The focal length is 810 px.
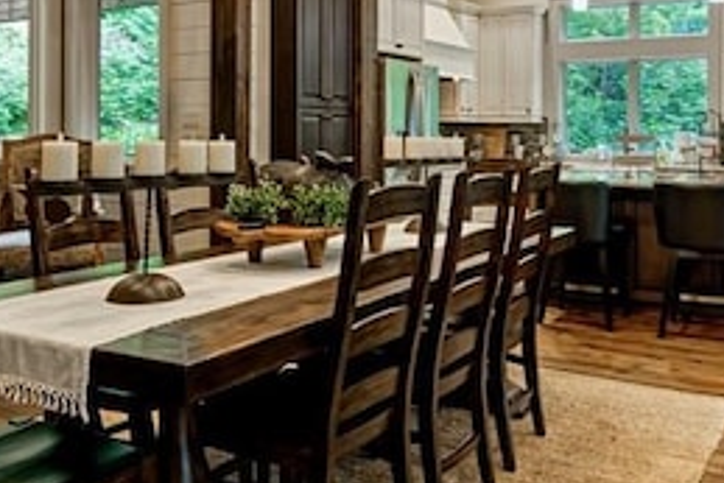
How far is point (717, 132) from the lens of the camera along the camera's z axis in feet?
24.2

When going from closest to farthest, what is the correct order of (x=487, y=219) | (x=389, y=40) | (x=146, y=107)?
(x=487, y=219), (x=146, y=107), (x=389, y=40)

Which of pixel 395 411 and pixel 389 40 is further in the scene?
pixel 389 40

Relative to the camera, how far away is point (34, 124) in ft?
19.1

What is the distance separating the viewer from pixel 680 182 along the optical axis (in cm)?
453

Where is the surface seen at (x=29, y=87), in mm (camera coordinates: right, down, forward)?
(-2331, -1113, 5777)

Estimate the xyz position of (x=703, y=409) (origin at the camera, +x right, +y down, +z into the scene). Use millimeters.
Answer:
(1435, 684, 3437)

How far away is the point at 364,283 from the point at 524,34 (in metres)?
7.05

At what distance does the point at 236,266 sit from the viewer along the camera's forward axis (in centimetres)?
257

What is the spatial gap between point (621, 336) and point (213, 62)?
292 cm

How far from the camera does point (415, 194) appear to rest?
6.47 ft

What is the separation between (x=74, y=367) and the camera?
5.68 feet

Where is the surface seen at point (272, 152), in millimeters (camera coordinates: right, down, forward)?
(-559, -594, 5192)

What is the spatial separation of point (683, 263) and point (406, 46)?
10.7 feet

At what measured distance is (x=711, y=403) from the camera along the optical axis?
3505 mm

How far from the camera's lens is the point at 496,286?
2597mm

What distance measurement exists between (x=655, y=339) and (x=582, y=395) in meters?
1.17

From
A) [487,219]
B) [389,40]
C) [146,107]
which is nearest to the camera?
[487,219]

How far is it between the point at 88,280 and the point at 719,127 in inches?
259

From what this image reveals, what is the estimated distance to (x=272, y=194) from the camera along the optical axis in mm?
2512

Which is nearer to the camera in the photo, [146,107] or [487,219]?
[487,219]

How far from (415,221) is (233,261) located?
1.05 metres

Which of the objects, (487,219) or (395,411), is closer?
(395,411)
